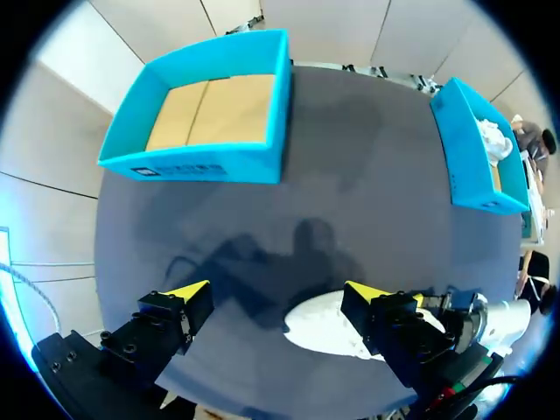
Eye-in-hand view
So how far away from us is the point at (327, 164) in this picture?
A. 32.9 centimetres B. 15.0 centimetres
A. 32.9 centimetres
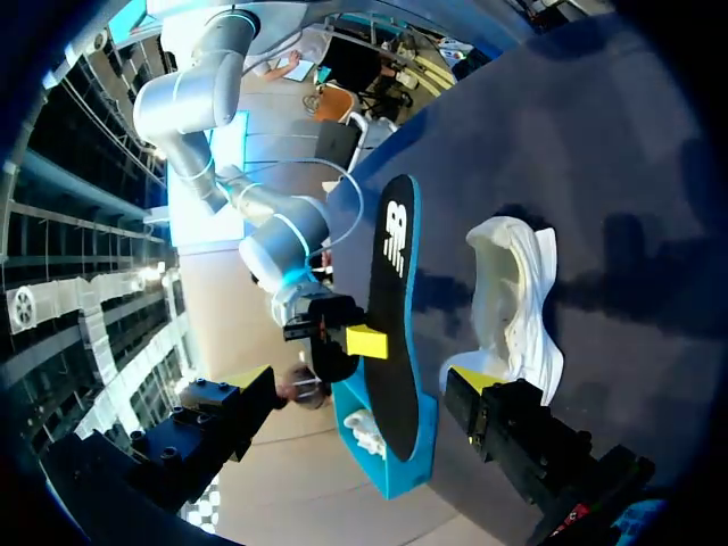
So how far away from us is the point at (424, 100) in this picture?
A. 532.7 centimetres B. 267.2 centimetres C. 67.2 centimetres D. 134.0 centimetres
D. 134.0 centimetres
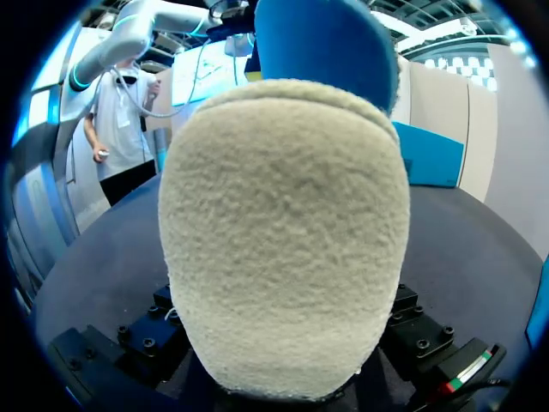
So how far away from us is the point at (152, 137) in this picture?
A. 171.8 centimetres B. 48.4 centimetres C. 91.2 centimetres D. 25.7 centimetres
A. 171.8 centimetres
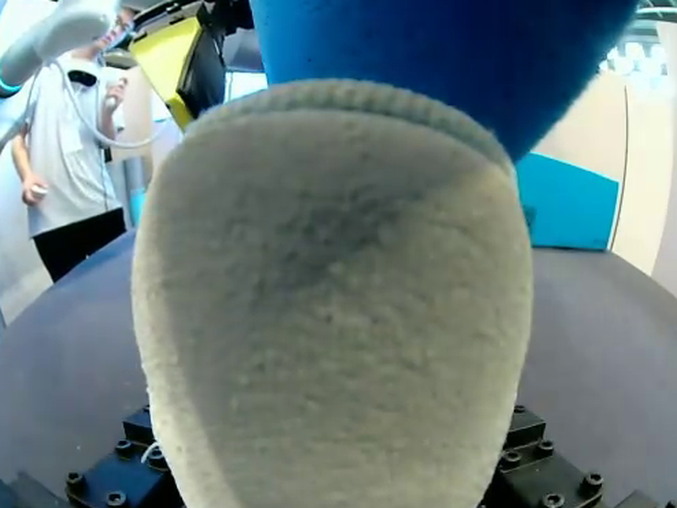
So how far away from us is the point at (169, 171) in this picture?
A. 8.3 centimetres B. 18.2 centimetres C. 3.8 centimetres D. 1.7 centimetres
C. 3.8 centimetres
